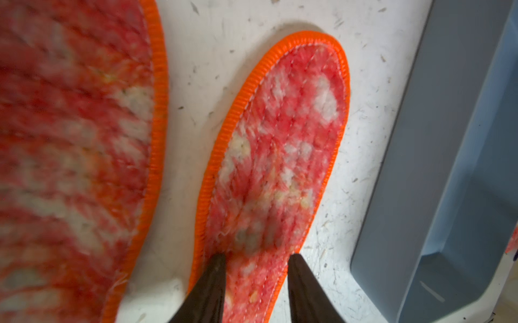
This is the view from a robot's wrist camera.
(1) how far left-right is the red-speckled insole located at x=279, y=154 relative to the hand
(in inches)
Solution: Right 0.4in
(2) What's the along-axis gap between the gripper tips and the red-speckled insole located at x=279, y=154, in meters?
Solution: 0.024m
